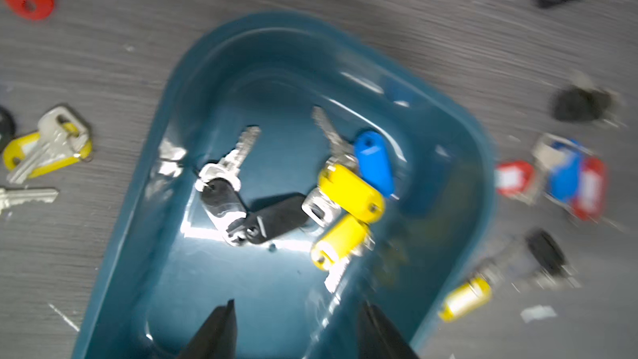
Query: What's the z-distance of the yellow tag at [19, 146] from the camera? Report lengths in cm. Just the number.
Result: 15.6
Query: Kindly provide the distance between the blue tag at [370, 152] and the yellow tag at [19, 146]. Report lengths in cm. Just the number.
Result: 21.3
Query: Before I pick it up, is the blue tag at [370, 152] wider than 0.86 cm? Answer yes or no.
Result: Yes.
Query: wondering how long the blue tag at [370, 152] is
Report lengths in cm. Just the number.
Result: 4.3
